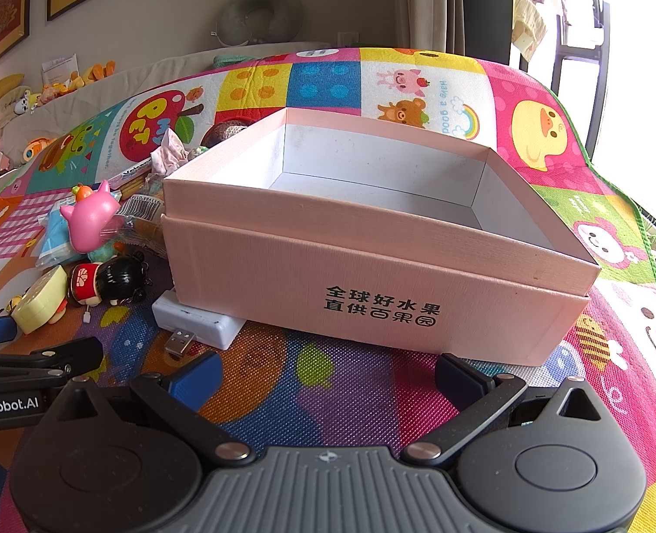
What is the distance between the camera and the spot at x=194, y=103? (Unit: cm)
39.7 cm from the camera.
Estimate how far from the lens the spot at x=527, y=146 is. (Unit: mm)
Approximately 395 mm.
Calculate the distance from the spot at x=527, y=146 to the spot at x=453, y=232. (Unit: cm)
roughly 42.7 cm
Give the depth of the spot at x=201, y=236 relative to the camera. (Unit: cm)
It's 11.4 cm away.
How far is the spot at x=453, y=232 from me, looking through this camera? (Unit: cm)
Estimated at 10.1 cm.
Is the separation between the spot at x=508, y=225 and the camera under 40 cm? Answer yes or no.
Yes
